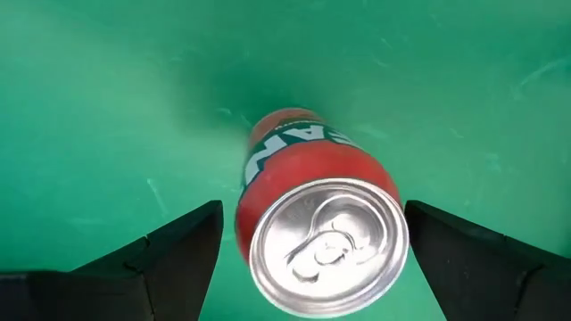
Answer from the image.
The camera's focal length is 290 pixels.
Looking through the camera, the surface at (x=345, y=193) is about 80 millimeters away.
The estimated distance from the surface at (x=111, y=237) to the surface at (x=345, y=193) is 193 millimeters.
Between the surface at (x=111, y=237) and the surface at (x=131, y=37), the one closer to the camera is the surface at (x=131, y=37).
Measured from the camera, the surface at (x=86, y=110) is 180 millimeters away.
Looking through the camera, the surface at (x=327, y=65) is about 183 millimeters away.
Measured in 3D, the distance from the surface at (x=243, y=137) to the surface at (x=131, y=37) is 89 millimeters.
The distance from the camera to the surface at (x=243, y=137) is 191 millimeters.
